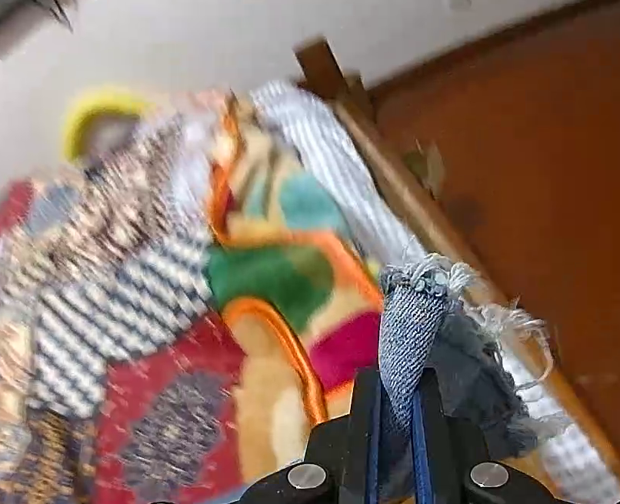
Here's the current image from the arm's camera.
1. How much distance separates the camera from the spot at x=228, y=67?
57.6 inches
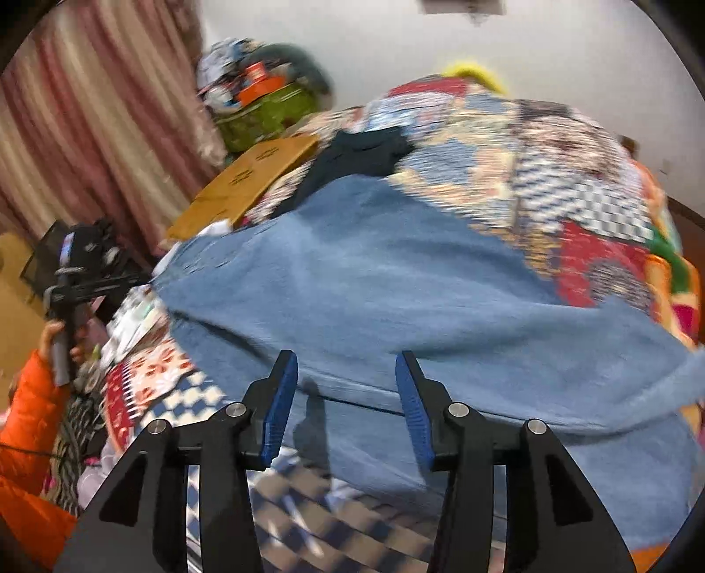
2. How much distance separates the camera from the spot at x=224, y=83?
52.0 inches
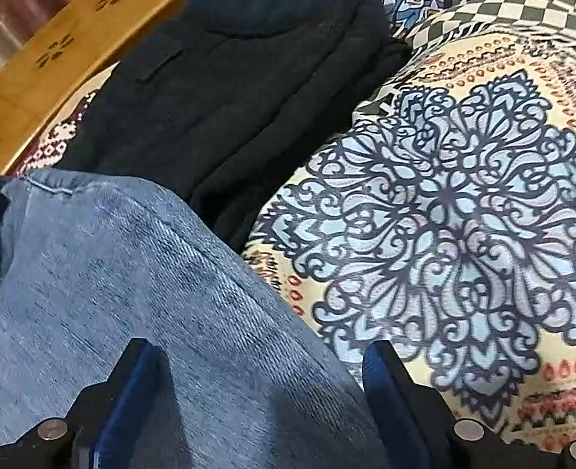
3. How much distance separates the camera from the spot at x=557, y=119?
5.0 inches
